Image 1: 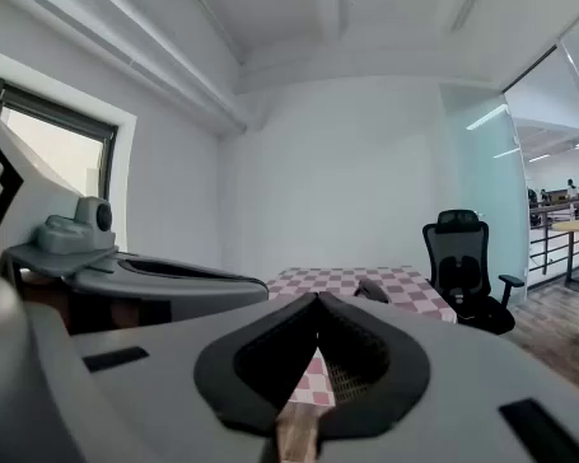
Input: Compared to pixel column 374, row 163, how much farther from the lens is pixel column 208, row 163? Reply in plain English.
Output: That's about 0.9 ft.
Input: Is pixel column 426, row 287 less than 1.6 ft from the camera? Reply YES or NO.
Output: NO.
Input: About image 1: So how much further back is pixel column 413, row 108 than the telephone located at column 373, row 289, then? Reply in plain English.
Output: Roughly 2.2 ft farther from the camera.
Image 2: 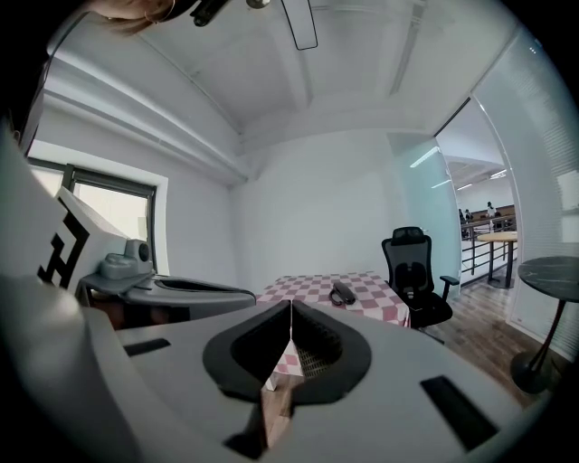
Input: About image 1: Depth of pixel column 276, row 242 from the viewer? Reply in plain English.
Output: Roughly 6.1 ft from the viewpoint.
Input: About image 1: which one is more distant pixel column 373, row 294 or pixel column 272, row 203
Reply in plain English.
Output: Pixel column 272, row 203 is farther.
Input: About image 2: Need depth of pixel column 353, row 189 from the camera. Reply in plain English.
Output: It's roughly 5.2 ft from the lens.
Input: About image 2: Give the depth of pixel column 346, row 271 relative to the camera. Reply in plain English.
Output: About 5.1 ft.
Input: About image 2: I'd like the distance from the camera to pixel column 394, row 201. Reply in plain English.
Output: I'd estimate 4.7 ft.
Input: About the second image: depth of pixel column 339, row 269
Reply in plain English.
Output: Somewhere near 5.2 ft.
